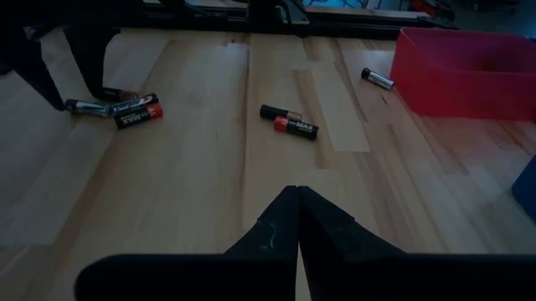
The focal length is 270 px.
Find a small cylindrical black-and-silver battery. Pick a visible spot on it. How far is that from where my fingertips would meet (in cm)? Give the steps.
Where the fingertips would meet: pixel (297, 197), depth ≈ 10.9 cm
Small cylindrical black-and-silver battery: pixel (373, 76), depth ≈ 39.0 cm
Ahead = object depth − fingertip depth = 39.0 − 10.9 = 28.1 cm
Right of the fingertips ≈ 13.7 cm
Down from the fingertips ≈ -12.7 cm
Straight-line distance = √(ahead² + right² + down²) = √(28.1² + 13.7² + (-12.7)²) = 33.7 cm
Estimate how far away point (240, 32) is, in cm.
49.7
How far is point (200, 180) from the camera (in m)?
0.247
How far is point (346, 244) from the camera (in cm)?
6.2
